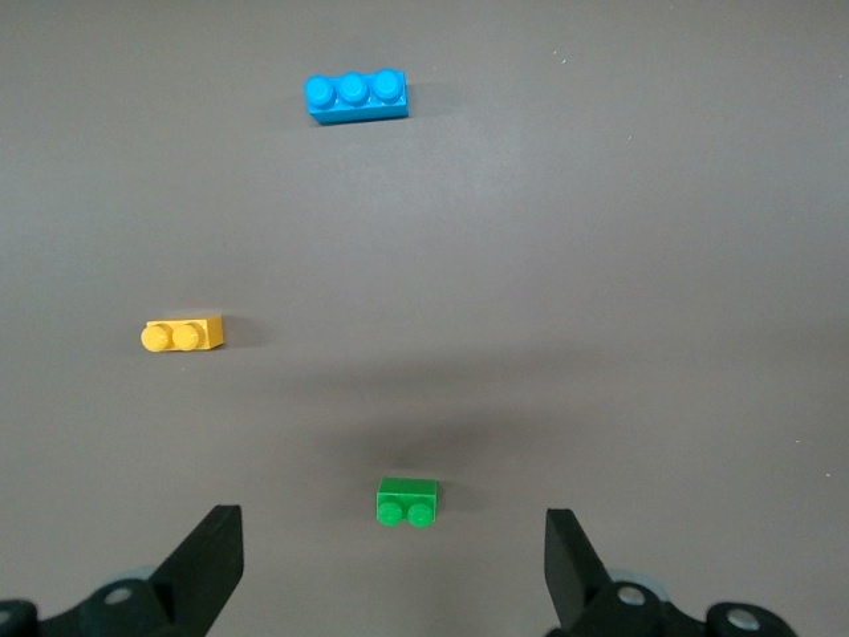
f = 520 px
To get the green two-stud brick at (407, 500) to the blue three-stud brick at (357, 96), which way does it have to go in the frame: down or up?
A) up B) down
Answer: A) up
Hey, can you tell me whether the gripper is to the left of the yellow block at (183, 335)?
A) No B) Yes
Answer: A) No
Does the green two-stud brick at (407, 500) need to move down or up in the image so that it reaches the yellow block at (183, 335)?
A) down B) up
Answer: B) up
Which lateral side of the blue three-stud brick at (357, 96), as seen in the photo, are the fingertips on?
A) right B) left
Answer: A) right
The green two-stud brick at (407, 500) is where the yellow block at (183, 335) has to end up. Which way does it move, left or right?
A) left B) right
Answer: B) right
Does pushing the gripper 770 millimeters ahead make its fingertips overshoot the yellow block at (183, 335)?
A) No B) Yes
Answer: B) Yes
